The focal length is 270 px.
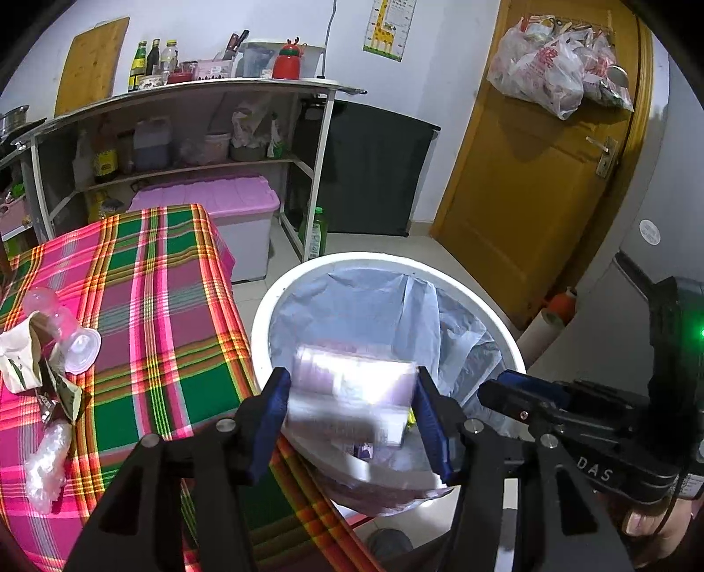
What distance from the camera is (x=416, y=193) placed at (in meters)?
1.398

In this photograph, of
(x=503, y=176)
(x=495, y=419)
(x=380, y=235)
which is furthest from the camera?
(x=380, y=235)

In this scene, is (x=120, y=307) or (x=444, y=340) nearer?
(x=120, y=307)

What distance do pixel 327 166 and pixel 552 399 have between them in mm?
1220

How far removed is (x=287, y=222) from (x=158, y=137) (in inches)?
29.03

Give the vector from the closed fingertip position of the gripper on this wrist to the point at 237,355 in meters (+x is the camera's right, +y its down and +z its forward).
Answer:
(-0.078, 0.003, 0.049)

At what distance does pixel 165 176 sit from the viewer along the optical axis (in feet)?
2.687

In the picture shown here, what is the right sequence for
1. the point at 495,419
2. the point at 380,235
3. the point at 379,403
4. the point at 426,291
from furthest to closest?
the point at 380,235
the point at 426,291
the point at 495,419
the point at 379,403

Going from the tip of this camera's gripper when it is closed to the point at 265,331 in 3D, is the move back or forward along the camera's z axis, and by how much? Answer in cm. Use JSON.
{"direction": "forward", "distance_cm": 5.7}

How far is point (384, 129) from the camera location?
1074 millimetres

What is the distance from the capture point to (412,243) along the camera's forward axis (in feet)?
4.879

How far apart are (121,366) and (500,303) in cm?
140.6

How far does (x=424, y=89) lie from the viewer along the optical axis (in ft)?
3.666

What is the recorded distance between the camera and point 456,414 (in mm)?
82

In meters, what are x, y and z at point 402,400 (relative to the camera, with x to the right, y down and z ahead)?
(0.022, 0.040, 0.104)

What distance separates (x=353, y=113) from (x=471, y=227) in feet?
2.739

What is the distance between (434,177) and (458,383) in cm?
137.2

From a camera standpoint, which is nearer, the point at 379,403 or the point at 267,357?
the point at 379,403

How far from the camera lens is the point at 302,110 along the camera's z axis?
958mm

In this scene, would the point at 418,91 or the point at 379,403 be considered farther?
the point at 418,91

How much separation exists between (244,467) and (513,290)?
1.338m

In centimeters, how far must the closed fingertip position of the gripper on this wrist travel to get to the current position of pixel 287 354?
13.4

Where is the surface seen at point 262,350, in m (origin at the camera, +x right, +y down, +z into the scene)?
(-0.057, 0.033, 0.175)

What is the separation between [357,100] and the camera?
1.059m

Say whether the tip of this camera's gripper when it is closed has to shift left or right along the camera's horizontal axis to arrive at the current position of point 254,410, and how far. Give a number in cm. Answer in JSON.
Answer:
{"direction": "left", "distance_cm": 3.3}

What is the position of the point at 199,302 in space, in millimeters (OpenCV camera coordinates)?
(-126, 0, 206)

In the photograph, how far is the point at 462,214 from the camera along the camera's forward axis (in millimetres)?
1346
